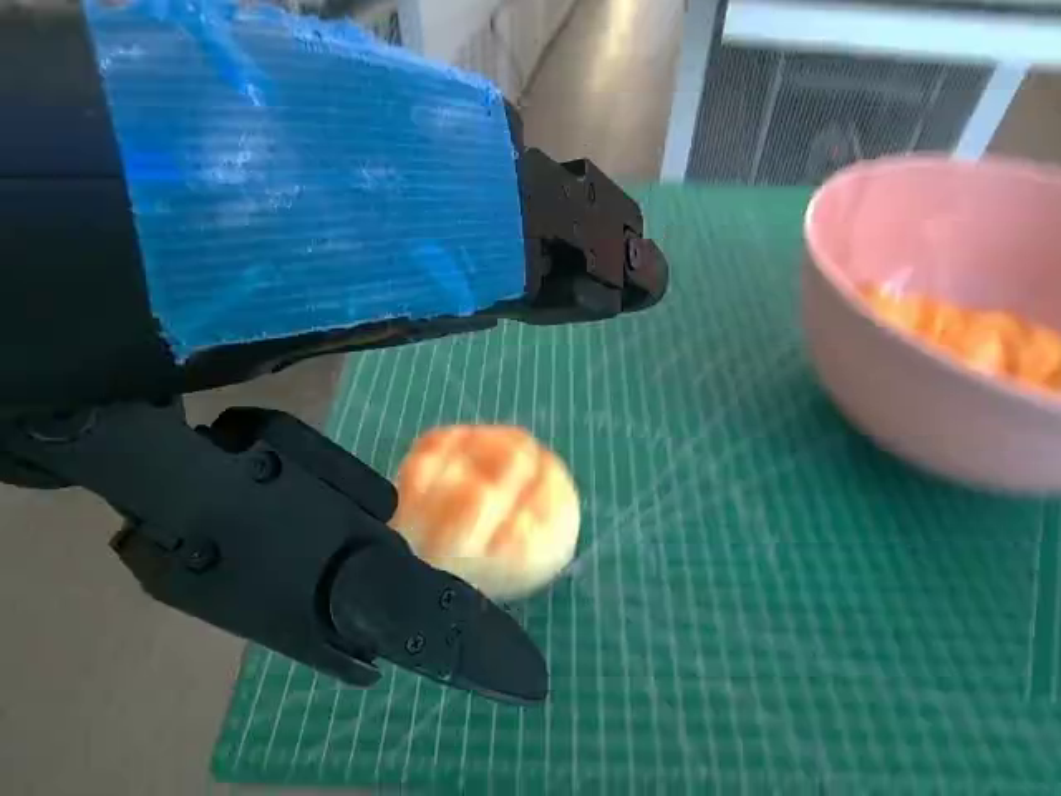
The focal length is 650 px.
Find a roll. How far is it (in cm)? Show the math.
Pixel: (489, 508)
Edges: (404, 456), (575, 551)
Size in pixels = √((575 - 404)² + (551 - 456)²) = 196 px
Actual size ≈ 7.7 cm
Distance = focal length × actual size / size in pixels = 650 × 7.7 / 196 = 25.5 cm
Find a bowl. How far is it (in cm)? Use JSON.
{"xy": [927, 400], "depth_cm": 23.9}
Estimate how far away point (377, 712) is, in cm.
23.6
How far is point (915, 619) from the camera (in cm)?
26.8
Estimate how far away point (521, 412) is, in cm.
34.6
